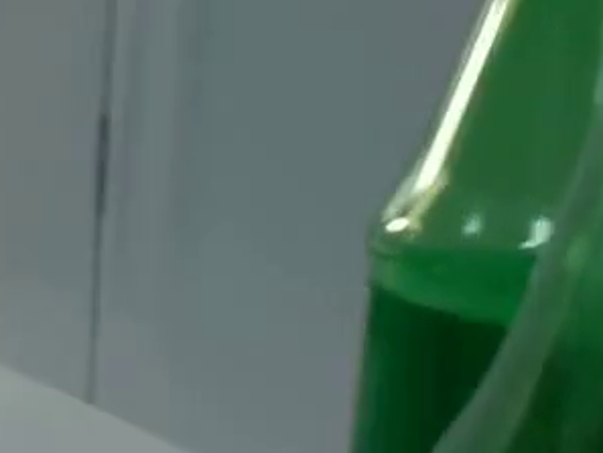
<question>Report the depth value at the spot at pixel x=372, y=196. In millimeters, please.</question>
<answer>Its depth is about 444 mm.</answer>
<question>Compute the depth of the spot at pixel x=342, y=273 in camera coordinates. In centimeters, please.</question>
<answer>That's 45.8 cm.</answer>
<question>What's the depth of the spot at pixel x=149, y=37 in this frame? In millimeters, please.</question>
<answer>That's 515 mm.</answer>
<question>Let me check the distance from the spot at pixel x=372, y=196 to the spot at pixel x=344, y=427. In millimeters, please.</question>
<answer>~90 mm</answer>
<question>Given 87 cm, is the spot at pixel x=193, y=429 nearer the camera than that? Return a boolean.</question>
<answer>True</answer>
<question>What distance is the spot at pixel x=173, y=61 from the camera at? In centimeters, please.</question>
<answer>It's roughly 50.6 cm from the lens.</answer>
